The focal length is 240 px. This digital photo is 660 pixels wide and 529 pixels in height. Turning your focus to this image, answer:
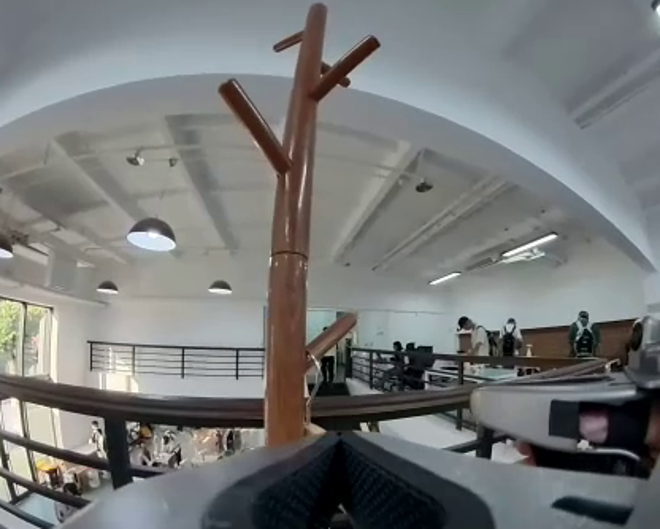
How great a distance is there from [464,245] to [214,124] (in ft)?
17.22

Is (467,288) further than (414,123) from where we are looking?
Yes

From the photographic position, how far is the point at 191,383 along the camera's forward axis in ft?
15.86

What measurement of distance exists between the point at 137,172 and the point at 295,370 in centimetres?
438.8

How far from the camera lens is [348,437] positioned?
87 millimetres

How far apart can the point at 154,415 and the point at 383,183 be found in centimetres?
379.4

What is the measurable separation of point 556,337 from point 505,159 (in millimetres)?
5244

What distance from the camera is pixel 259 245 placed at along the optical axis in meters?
5.58

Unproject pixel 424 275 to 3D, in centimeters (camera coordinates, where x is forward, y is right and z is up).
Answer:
(620.3, 253.1, -24.3)

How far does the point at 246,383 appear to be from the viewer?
5.11 meters

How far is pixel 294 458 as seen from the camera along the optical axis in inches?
2.83

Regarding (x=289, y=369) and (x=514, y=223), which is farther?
(x=514, y=223)

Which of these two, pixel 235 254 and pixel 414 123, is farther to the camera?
pixel 235 254

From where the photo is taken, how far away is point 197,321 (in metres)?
5.28

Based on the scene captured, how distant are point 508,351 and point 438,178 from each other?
3706 millimetres

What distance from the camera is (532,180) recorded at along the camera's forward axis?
4.256ft

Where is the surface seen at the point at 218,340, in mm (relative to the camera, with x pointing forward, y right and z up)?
(5275, -2729, -1758)

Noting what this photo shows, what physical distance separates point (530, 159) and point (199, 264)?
613.7cm

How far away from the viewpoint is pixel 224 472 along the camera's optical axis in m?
0.06

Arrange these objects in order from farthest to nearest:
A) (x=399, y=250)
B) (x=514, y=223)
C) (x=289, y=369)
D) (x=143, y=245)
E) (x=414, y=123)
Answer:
(x=399, y=250)
(x=514, y=223)
(x=143, y=245)
(x=414, y=123)
(x=289, y=369)

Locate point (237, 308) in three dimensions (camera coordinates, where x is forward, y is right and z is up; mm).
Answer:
(5566, -2274, -1029)

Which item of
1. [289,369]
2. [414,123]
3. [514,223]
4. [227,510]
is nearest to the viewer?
[227,510]

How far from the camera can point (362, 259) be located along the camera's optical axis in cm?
616.5
